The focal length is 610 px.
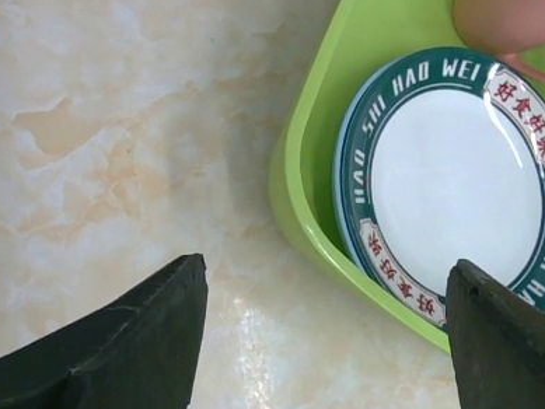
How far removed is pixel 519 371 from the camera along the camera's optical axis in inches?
3.54

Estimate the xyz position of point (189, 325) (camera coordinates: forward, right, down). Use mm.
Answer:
(135, -18, 26)

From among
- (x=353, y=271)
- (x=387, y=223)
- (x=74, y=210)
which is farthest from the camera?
(x=387, y=223)

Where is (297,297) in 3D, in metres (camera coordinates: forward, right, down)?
(0.373, 0.016, 0.057)

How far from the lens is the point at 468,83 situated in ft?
1.386

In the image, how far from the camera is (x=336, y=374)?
1.236 ft

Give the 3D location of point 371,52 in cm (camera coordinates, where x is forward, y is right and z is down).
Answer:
(42.5, 7.1, -10.8)

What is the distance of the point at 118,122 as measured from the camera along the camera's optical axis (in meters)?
0.343

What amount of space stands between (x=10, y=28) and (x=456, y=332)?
291 millimetres

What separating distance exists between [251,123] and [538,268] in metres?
0.230

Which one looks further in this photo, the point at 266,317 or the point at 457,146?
the point at 457,146

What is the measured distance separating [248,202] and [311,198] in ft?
0.136

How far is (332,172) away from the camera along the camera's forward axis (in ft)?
1.189

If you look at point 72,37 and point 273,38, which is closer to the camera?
point 72,37

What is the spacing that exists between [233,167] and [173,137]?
40 mm

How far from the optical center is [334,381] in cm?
37.5

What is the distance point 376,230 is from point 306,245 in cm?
8.9

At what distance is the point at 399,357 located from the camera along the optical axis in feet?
1.305

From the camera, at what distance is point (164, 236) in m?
0.345

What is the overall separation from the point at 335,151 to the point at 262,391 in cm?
14.8

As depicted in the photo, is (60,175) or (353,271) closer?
(353,271)

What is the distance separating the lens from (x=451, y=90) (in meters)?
0.420

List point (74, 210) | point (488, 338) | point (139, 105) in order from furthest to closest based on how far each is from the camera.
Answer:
1. point (139, 105)
2. point (74, 210)
3. point (488, 338)
